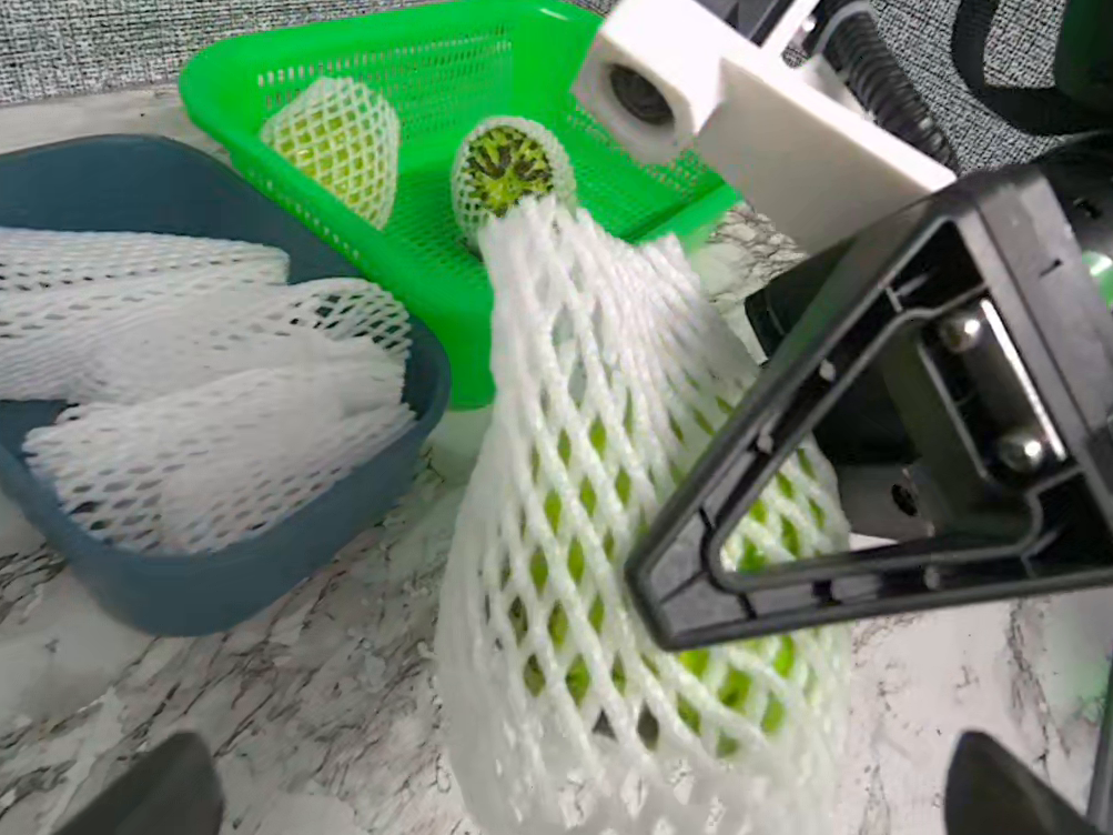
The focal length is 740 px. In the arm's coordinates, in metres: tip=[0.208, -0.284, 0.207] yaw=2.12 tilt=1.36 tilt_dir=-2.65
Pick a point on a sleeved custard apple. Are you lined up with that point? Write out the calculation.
Sleeved custard apple: pixel (580, 591)
Going straight down, the gripper lands: below the image
Gap right in the image ≈ 0.005 m
Gap up in the image ≈ 0.029 m
Image right, in the arm's axes = (cos(yaw), sin(yaw)) = (cos(2.12), sin(2.12)) = (-0.522, 0.853)
Image up, in the arm's axes = (-sin(yaw), cos(yaw)) = (-0.853, -0.522)
Move = gap right × image right + gap up × image up = 0.005 × (-0.522, 0.853) + 0.029 × (-0.853, -0.522) = (-0.027, -0.011) m
Target = tip + move = (0.208, -0.284) + (-0.027, -0.011) = (0.181, -0.295) m
Length of the move = √((-0.027)² + (-0.011)²) = 0.029 m
Lined up (within 0.02 m)? 0.029 ≥ 0.02, so no
